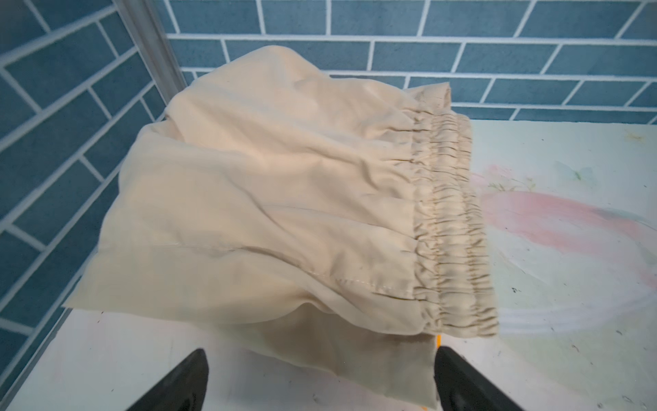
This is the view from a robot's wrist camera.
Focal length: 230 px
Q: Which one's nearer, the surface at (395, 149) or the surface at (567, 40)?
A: The closer one is the surface at (395, 149).
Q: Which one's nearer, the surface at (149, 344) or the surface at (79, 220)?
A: The closer one is the surface at (149, 344).
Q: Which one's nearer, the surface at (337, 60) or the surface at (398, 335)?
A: The closer one is the surface at (398, 335).
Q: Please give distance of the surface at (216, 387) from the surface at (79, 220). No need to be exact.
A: approx 25 cm
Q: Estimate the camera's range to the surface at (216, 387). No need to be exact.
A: Depth: 16 cm.
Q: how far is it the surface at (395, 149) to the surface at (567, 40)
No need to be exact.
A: That's roughly 34 cm.
